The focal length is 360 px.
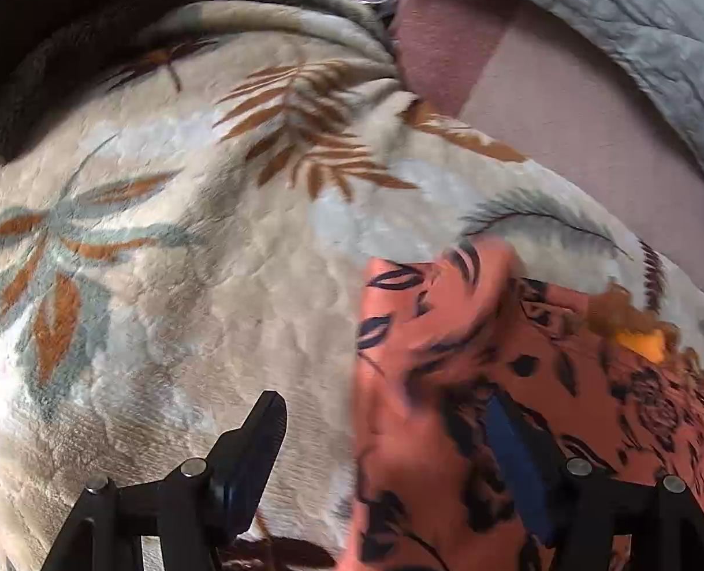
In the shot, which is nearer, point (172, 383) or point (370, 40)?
point (172, 383)

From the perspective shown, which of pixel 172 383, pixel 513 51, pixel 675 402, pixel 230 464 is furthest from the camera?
pixel 513 51

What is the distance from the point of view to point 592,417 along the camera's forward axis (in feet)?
0.552

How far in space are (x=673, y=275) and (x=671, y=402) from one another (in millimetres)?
256

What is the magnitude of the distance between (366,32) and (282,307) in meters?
0.294

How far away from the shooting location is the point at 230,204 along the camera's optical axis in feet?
0.587

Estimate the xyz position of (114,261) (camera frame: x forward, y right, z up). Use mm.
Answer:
(142, -114, 13)

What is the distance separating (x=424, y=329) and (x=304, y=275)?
66mm

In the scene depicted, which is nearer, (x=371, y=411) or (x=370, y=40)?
(x=371, y=411)

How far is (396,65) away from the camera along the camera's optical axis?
12.71 inches

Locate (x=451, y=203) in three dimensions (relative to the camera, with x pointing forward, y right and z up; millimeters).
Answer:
(242, 70, 60)

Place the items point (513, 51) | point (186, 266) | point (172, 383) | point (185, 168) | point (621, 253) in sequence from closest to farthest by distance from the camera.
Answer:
point (172, 383)
point (186, 266)
point (185, 168)
point (513, 51)
point (621, 253)

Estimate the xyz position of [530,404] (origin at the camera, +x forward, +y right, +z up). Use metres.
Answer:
(0.161, 0.093, -0.062)

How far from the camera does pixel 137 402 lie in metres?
0.120

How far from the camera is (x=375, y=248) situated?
202 mm

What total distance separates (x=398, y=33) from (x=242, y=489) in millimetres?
408

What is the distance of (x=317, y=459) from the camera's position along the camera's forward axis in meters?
0.142

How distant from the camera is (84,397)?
0.107 metres

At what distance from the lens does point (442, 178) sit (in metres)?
0.253

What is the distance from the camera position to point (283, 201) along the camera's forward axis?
19.6cm

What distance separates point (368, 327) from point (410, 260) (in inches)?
2.45

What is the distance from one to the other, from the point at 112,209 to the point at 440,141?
249mm
